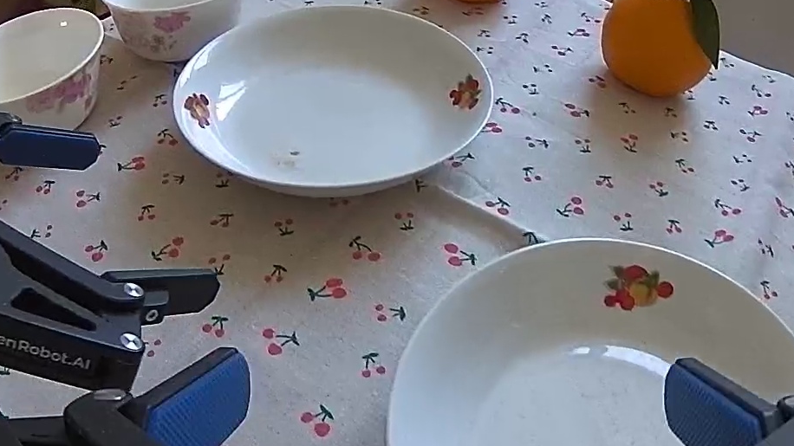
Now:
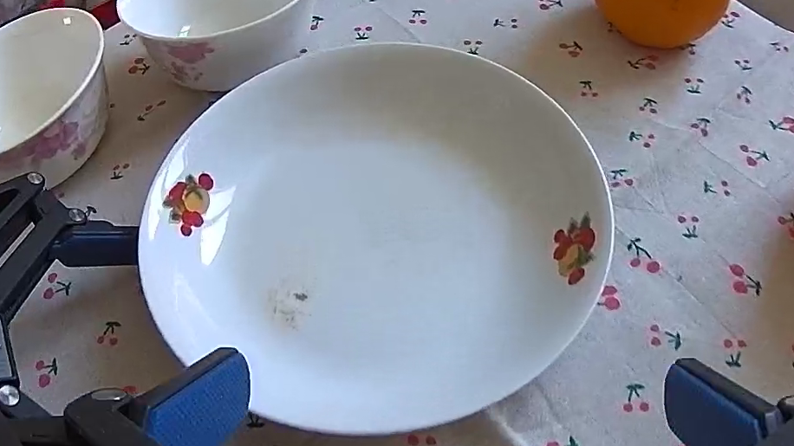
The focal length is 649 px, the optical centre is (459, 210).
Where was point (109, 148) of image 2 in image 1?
[103, 107]
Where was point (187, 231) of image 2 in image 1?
[202, 125]
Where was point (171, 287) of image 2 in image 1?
[209, 148]
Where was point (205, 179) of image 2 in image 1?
[203, 97]
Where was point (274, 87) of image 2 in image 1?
[236, 40]
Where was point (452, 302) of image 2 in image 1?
[394, 144]
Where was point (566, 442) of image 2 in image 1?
[496, 200]
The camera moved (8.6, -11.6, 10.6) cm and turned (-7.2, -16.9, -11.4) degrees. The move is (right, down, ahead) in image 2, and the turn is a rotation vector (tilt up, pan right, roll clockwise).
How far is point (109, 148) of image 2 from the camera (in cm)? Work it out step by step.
Match in image 1: (103, 107)
Lens distortion: too large to triangulate
Depth ~ 30.0 cm
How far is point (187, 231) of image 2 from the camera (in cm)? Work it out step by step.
Match in image 1: (202, 125)
Lens distortion: too large to triangulate
Depth ~ 24.5 cm
